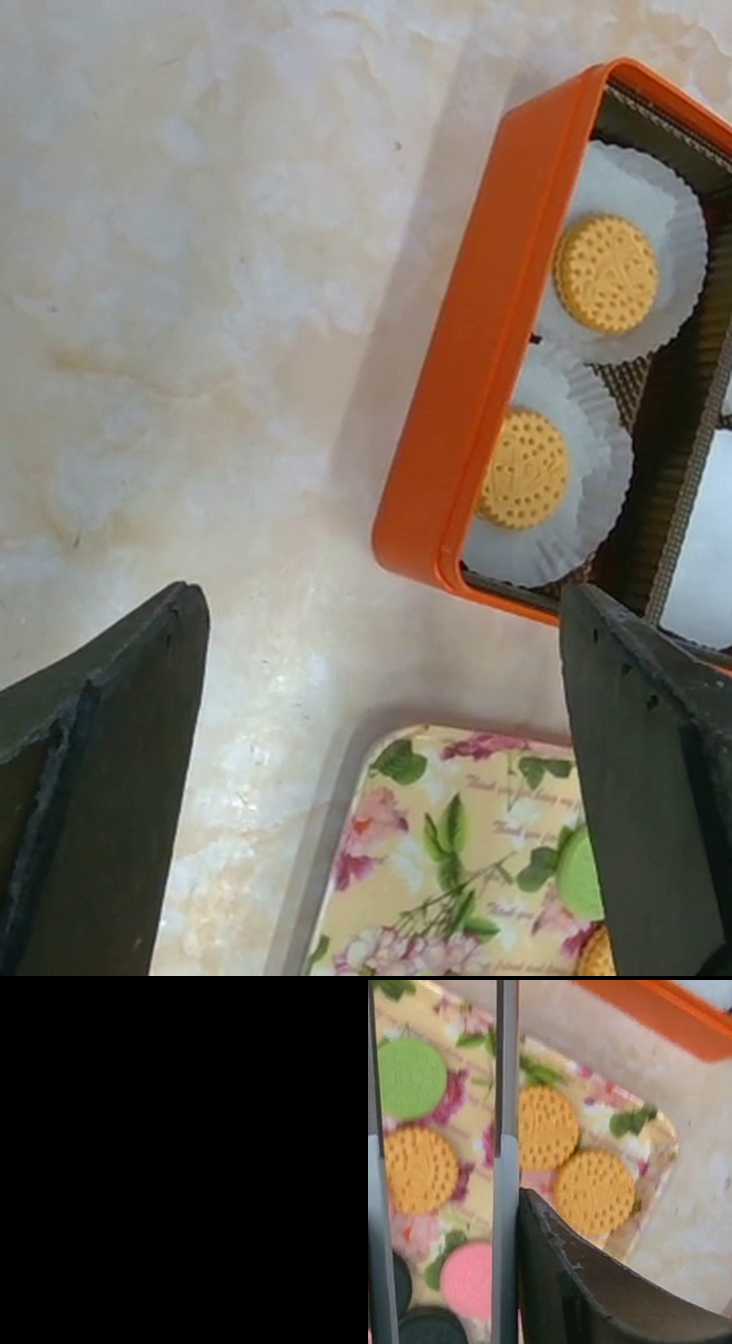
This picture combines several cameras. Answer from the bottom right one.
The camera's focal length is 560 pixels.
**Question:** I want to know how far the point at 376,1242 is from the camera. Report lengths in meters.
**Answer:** ~0.119 meters.

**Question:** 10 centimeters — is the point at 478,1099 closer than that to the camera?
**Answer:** No.

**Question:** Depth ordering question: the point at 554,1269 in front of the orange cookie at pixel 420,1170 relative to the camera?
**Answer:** Yes.

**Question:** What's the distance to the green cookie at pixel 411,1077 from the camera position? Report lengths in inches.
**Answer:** ~11.8 inches.

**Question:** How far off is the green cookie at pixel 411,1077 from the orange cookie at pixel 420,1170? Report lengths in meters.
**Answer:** ~0.052 meters.

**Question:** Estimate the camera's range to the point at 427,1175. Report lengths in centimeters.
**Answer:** ~30.1 centimeters.

